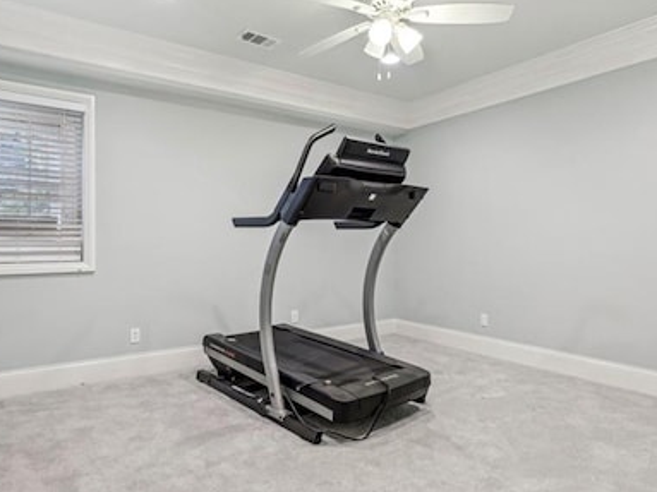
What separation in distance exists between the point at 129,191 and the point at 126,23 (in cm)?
120

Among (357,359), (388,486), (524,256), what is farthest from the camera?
(524,256)

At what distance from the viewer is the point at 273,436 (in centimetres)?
252

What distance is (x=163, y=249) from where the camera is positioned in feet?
12.4

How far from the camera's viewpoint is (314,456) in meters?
2.28

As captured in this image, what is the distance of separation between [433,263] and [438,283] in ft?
0.73

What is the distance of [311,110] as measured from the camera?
432cm

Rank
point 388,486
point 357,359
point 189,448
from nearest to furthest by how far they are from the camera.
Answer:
point 388,486 < point 189,448 < point 357,359

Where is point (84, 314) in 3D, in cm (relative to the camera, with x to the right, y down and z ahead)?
(-182, 51, 343)

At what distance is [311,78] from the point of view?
4185 mm

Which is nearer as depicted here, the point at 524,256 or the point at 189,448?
the point at 189,448

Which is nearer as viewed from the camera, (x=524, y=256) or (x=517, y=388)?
(x=517, y=388)

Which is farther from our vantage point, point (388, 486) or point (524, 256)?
point (524, 256)

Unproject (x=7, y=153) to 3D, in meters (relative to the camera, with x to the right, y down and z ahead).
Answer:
(-2.23, -0.65, 3.20)

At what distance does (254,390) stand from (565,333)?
248 cm

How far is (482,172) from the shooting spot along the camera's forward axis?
4325 millimetres

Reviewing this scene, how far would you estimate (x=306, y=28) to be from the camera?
3.20m

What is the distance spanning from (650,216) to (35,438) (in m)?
4.09

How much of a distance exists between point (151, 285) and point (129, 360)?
0.60 metres

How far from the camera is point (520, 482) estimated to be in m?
2.04

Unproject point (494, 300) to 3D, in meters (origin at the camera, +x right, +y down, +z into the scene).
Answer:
(1.53, 0.50, 4.19)

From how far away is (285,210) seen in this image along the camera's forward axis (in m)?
2.73

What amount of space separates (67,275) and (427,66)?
10.9ft
